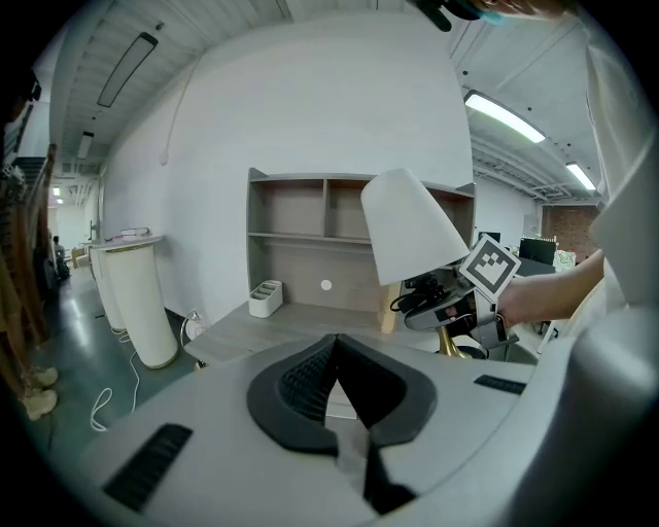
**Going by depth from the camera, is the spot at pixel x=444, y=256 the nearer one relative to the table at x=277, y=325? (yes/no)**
Yes.

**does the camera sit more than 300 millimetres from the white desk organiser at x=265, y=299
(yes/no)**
Yes.

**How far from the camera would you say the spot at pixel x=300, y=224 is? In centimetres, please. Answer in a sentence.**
Measured from the camera, the spot at pixel x=300, y=224 is 68.7 centimetres away.

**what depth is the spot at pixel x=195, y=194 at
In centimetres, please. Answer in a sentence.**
Looking through the camera, the spot at pixel x=195, y=194 is about 73.4 centimetres away.

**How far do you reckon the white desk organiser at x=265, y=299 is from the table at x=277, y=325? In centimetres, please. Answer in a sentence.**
Taking depth into account, the white desk organiser at x=265, y=299 and the table at x=277, y=325 are 13.8 centimetres apart.

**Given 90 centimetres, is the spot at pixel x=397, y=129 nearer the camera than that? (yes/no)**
Yes.

